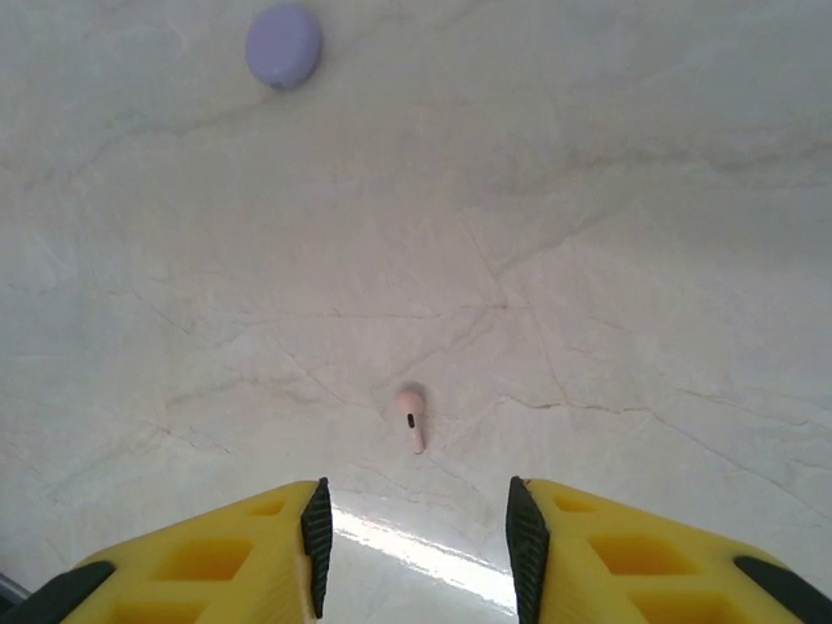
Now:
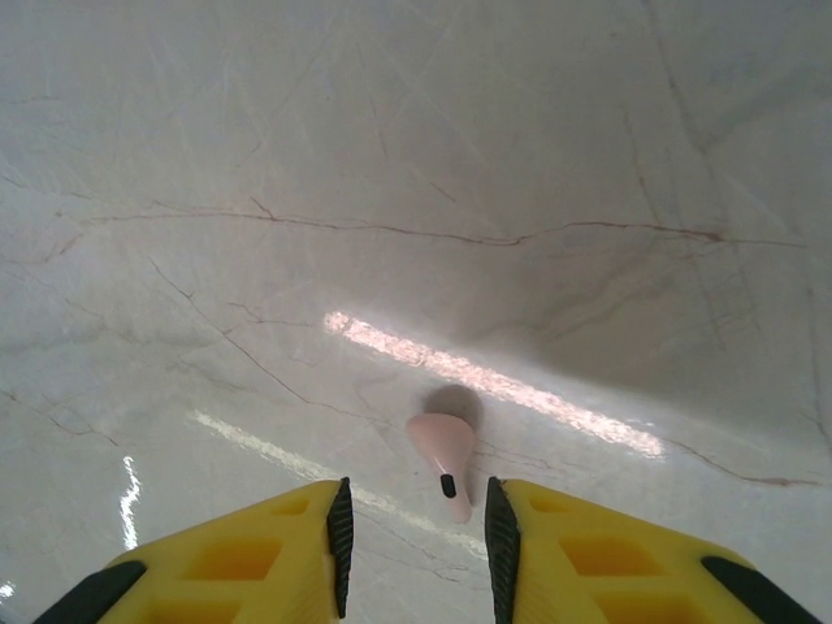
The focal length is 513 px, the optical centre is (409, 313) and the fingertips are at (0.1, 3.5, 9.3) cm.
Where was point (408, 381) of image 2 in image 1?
[395, 383]
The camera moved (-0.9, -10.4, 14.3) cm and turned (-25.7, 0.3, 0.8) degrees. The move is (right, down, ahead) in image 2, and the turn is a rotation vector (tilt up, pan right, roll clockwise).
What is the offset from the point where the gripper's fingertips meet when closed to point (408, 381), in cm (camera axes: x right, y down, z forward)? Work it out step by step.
In image 1: (395, 383)
Lens distortion: small
Corrected for the turn = (395, 383) rotated by (25.7, -0.3, -0.8) degrees = (391, 147)
Parallax in y = 147 - 381 = -234 px
Pixels from centre = 147 - 313 = -166 px
Depth = (focal length * move down - pixels from centre * move ahead) / parallax = (513 * (-10.4) - (-166) * 14.3) / (-234) = (-5335.2 - (-2373.8)) / (-234) = -2961.4 / (-234) = 12.7 cm
Right of the camera = (x - centre x) * depth / focal length = (408 - 409) * 12.7 / 513 = 0.0 cm
Down from the camera = (y - centre y) * depth / focal length = (381 - 313) * 12.7 / 513 = 1.7 cm
Offset = (right, down, depth) - fingertips = (0.0, 1.7, 12.7) - (0.1, 3.5, 9.3) = (-0.1, -1.8, 3.4) cm
Would closing now pinch that exact spot? no
